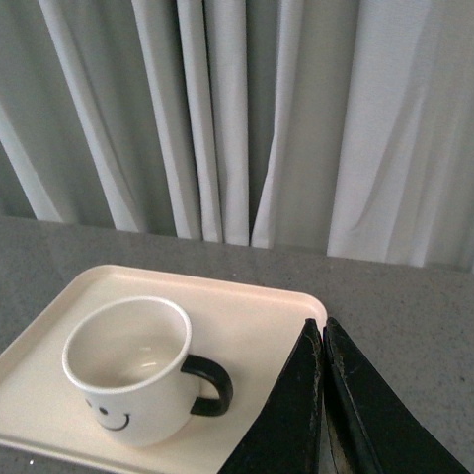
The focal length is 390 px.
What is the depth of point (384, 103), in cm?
37.1
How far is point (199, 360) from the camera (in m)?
0.29
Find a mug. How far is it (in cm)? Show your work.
Location: (125, 357)
Edges: (100, 307), (181, 426)
Size in the image = √((181 − 100)² + (426 − 307)²) = 144 px
Actual size ≈ 11.8 cm
Depth = focal length × actual size / size in the image = 390 × 11.8 / 144 = 32.0 cm
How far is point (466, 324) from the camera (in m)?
0.43
